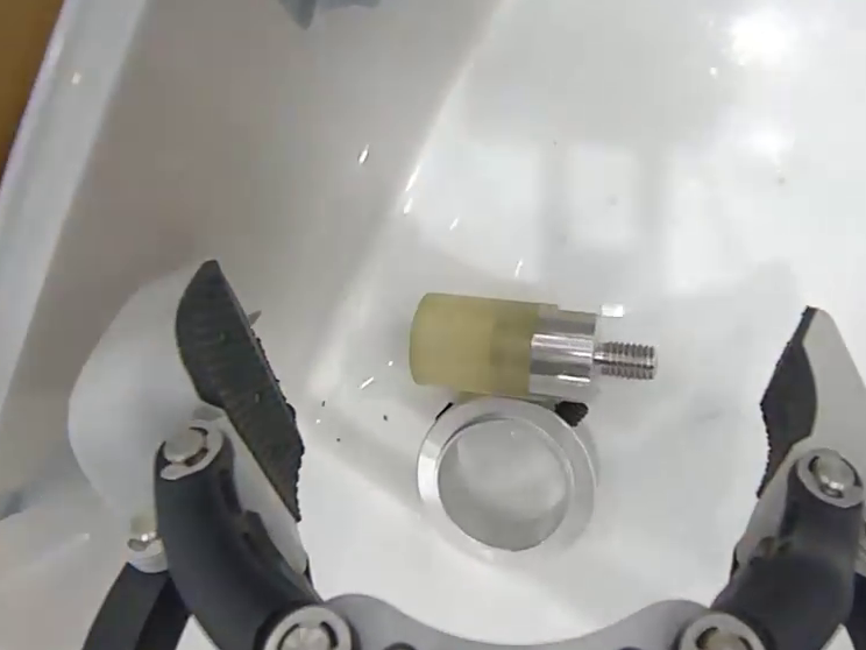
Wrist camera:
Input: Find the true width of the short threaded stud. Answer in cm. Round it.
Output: The real width of the short threaded stud is roughly 3 centimetres.
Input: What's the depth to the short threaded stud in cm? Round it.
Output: The camera is separated from the short threaded stud by 15 centimetres.
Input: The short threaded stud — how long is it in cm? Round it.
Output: The longest measurement of the short threaded stud is around 7 centimetres.
